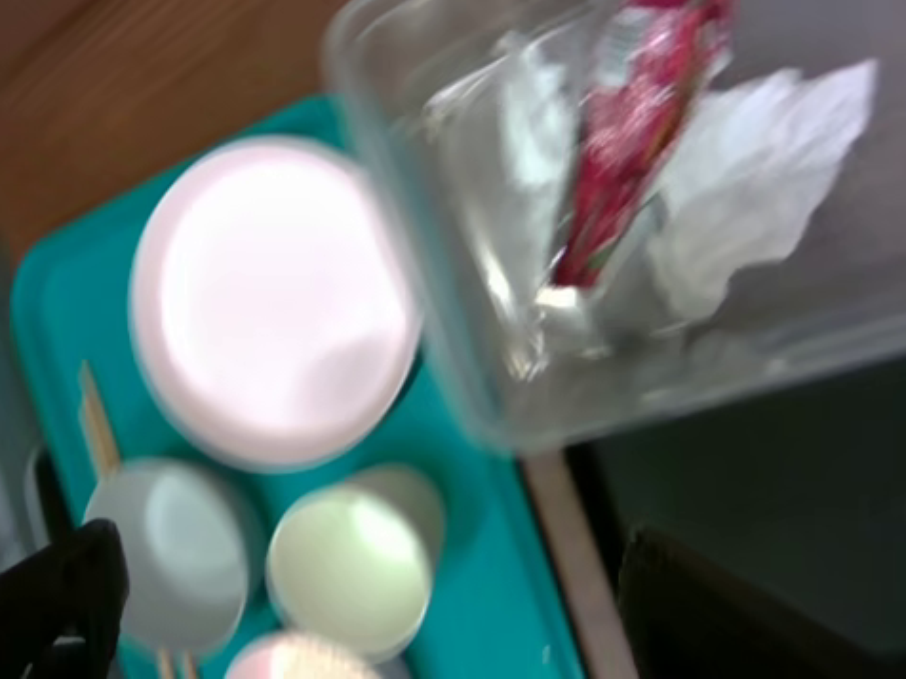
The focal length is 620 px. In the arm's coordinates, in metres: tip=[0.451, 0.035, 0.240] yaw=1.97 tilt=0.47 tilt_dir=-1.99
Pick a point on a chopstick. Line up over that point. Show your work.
Chopstick: at (94, 419)
Spot straight below the gripper: (524, 363)
Error right in the image ≈ -0.292 m
Error up in the image ≈ -0.055 m
Image right, in the arm's axes = (cos(yaw), sin(yaw)) = (cos(1.97), sin(1.97)) = (-0.389, 0.921)
Image up, in the arm's axes = (-sin(yaw), cos(yaw)) = (-0.921, -0.389)
Move = error right × image right + error up × image up = -0.292 × (-0.389, 0.921) + (-0.055) × (-0.921, -0.389) = (0.164, -0.248) m
Goal = tip + move = (0.451, 0.035) + (0.164, -0.248) = (0.615, -0.213) m
Distance to move = √(0.164² + (-0.248)²) = 0.297 m
Already lined up (within 0.02 m)? 0.297 ≥ 0.02, so no
